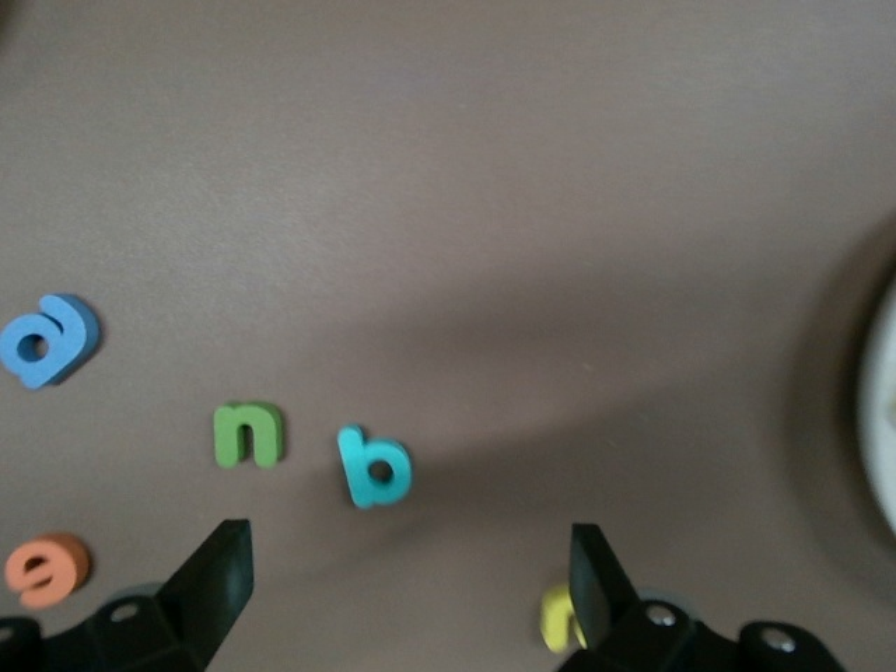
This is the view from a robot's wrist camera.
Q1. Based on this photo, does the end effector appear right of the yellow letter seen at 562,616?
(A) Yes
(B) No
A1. (B) No

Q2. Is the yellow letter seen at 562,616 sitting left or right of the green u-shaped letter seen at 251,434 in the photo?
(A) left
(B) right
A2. (B) right

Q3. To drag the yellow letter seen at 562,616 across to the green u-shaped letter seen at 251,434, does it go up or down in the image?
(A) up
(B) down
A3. (A) up

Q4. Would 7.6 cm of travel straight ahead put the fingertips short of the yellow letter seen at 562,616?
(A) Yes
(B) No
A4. (B) No

